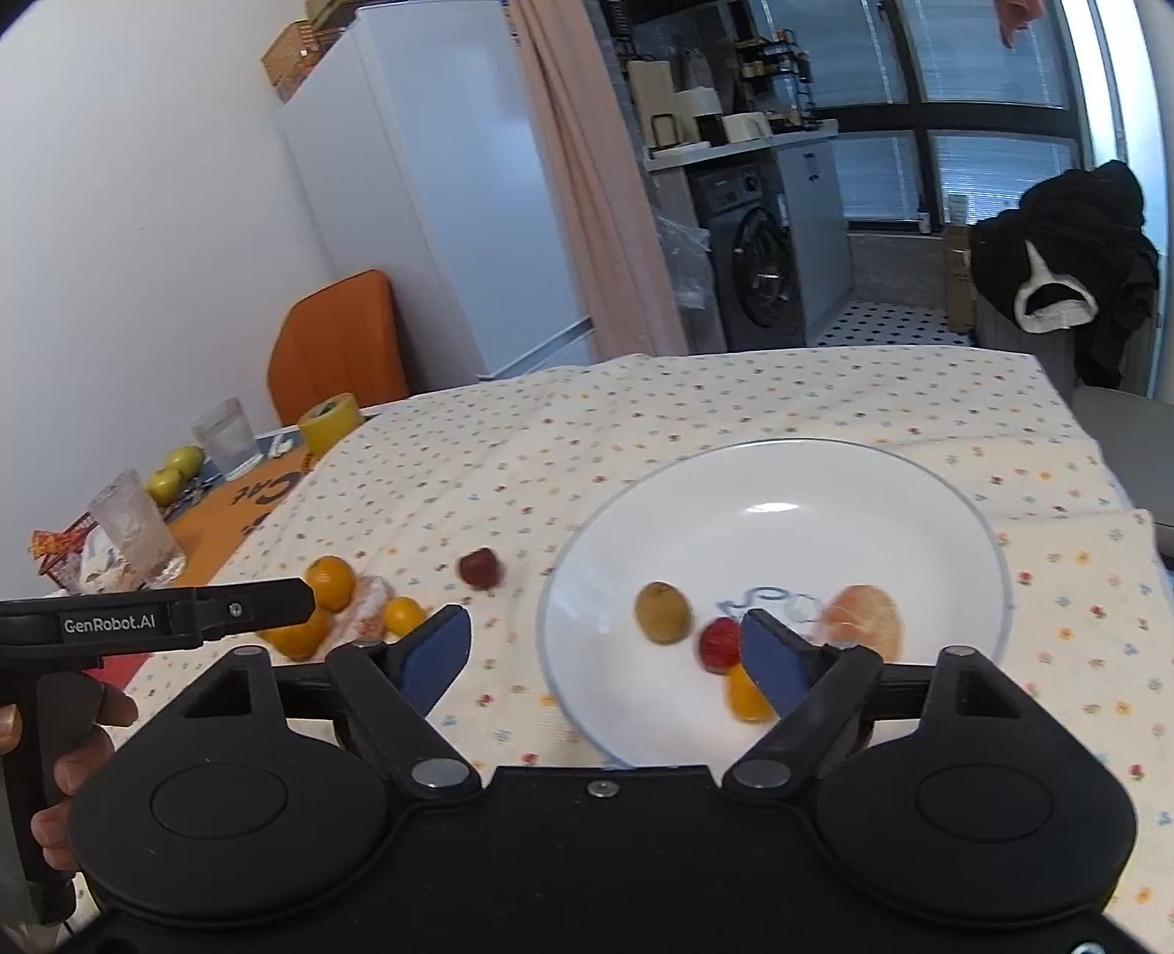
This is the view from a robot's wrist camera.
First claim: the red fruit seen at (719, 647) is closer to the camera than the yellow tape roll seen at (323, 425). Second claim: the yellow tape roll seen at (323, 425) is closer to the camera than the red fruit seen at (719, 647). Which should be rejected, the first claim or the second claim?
The second claim.

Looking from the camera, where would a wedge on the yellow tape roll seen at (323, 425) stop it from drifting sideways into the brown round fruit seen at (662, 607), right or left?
Right.

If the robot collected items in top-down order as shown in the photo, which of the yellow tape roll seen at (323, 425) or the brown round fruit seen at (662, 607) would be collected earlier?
The yellow tape roll.

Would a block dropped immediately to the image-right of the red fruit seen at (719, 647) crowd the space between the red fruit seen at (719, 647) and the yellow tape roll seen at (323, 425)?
No.

